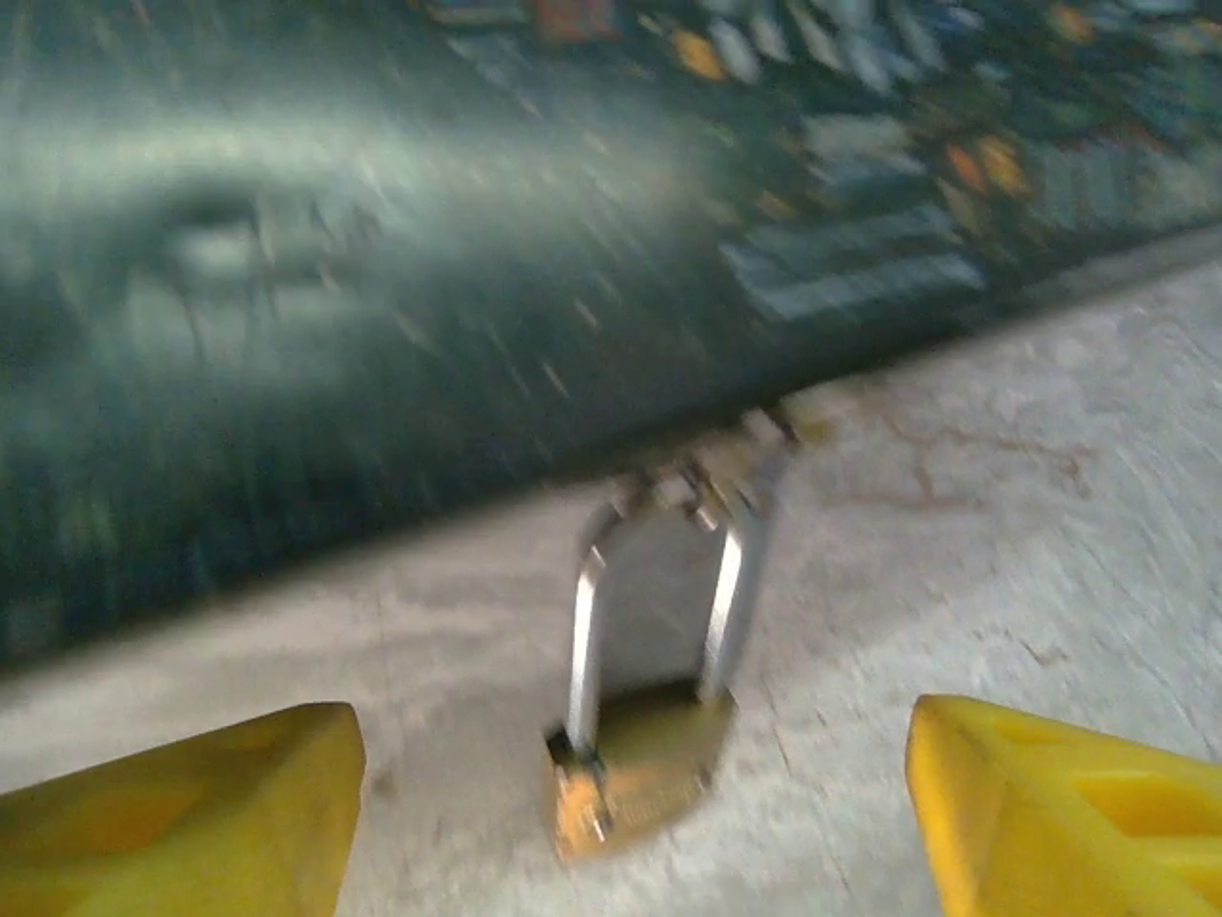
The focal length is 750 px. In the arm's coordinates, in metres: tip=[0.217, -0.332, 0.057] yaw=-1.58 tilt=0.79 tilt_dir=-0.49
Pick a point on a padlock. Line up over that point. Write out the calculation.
Padlock: pixel (640, 774)
Where the gripper would land: (586, 729)
Gap right in the image ≈ 0.009 m
Gap up in the image ≈ -0.007 m
Image right, in the arm's axes = (cos(yaw), sin(yaw)) = (cos(-1.58), sin(-1.58)) = (-0.009, -1.000)
Image up, in the arm's axes = (-sin(yaw), cos(yaw)) = (1.000, -0.009)
Move = gap right × image right + gap up × image up = 0.009 × (-0.009, -1.000) + (-0.007) × (1.000, -0.009) = (-0.007, -0.009) m
Goal = tip + move = (0.217, -0.332) + (-0.007, -0.009) = (0.210, -0.341) m
Length of the move = √((-0.007)² + (-0.009)²) = 0.011 m
Lined up to begin with (within 0.02 m)? 0.011 < 0.02, so yes
